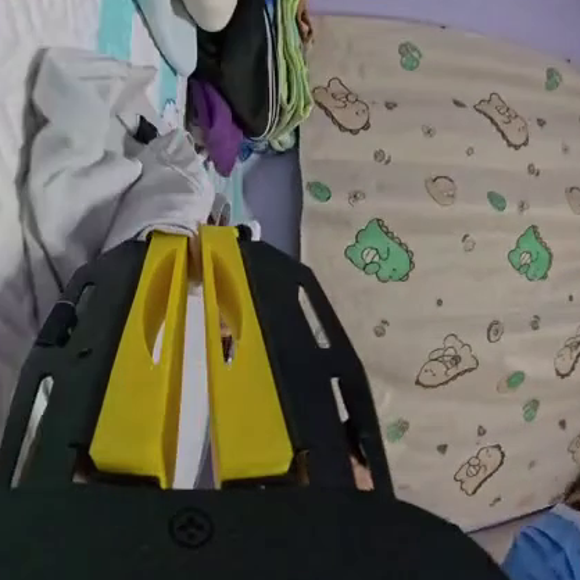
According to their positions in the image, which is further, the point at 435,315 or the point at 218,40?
the point at 435,315

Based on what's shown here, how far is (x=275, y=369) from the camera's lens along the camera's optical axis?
8.3 centimetres

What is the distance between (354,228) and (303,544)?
138.0cm

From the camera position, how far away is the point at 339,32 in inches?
52.35

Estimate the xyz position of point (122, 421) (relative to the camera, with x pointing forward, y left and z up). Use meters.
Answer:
(0.068, 0.030, -0.026)

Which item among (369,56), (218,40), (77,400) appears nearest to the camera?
(77,400)

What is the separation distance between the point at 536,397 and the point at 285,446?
196.6 centimetres

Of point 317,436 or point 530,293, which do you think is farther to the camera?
point 530,293

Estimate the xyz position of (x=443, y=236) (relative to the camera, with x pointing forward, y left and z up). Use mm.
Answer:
(1452, -591, 187)

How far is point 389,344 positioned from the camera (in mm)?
1508

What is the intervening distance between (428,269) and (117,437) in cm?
151.7

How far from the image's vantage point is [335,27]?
132.4cm

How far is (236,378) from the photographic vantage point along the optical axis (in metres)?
0.080

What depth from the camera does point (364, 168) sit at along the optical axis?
1371 millimetres

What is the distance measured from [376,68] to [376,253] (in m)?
0.713

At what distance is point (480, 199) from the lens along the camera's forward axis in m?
1.444

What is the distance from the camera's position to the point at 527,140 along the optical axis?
1.455 m

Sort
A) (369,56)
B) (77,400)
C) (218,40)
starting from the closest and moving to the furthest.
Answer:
(77,400) < (218,40) < (369,56)

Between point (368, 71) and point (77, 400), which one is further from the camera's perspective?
point (368, 71)

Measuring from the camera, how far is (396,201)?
1.399 metres

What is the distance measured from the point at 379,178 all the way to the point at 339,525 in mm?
1433

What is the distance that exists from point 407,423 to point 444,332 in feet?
1.301

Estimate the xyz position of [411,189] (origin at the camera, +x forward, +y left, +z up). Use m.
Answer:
(1.404, -0.460, 0.357)
